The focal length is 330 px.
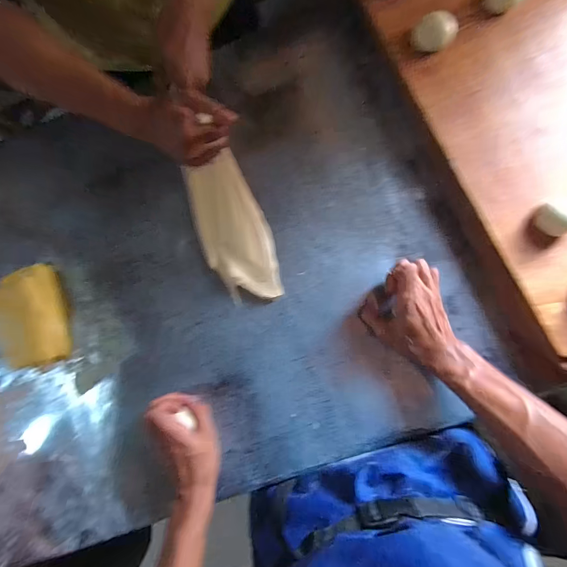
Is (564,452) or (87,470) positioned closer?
(564,452)

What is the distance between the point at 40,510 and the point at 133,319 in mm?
311

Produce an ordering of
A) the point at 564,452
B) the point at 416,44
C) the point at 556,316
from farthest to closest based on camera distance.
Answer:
the point at 416,44 > the point at 556,316 > the point at 564,452

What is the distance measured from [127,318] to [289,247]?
261 millimetres

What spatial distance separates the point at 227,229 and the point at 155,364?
0.733 feet

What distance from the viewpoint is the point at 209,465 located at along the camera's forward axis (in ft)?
1.355

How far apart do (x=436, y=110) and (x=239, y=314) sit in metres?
0.372

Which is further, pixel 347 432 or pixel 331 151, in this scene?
pixel 331 151

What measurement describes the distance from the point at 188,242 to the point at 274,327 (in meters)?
0.177

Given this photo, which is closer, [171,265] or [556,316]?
[556,316]

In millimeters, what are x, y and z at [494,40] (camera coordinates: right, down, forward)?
(273, -315, 440)

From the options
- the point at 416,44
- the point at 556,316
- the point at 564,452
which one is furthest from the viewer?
the point at 416,44

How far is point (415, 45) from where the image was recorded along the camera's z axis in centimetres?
44.2

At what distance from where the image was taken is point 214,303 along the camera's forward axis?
477mm

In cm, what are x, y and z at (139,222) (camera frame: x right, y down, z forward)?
(-21.7, -9.2, 49.8)

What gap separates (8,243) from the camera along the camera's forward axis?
550 millimetres

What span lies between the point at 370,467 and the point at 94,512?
0.392 metres

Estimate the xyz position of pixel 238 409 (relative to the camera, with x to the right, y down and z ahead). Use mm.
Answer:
(-63, 175, 462)

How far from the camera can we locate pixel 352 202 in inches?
18.45

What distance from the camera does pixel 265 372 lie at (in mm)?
462

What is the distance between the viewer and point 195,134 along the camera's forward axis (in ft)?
1.361

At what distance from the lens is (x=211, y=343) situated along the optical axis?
1.557 ft

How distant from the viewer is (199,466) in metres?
0.406
